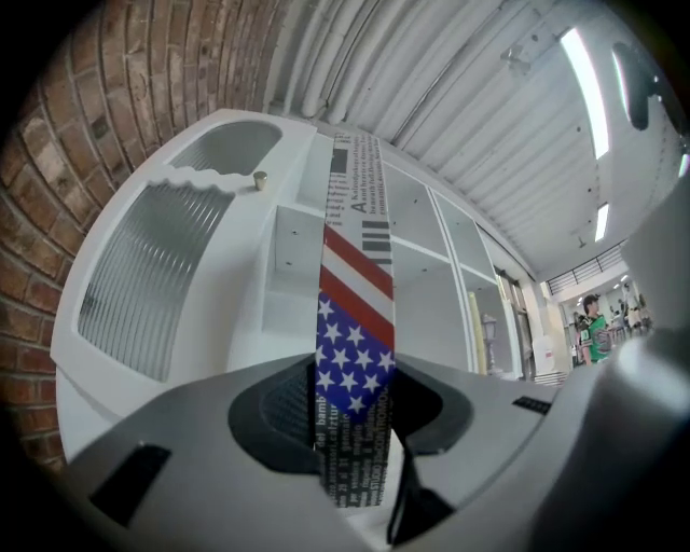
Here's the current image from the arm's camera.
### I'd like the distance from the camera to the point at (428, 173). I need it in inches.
Roughly 48.9 inches from the viewpoint.

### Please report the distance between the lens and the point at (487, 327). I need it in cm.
Looks like 37.4 centimetres.

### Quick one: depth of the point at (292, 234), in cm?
I'd say 29.1 centimetres.

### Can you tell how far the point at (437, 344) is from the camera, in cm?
Estimated at 33.7 centimetres.

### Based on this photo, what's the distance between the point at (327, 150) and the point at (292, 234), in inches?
Approximately 12.4 inches.

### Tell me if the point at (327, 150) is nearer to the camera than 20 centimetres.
no

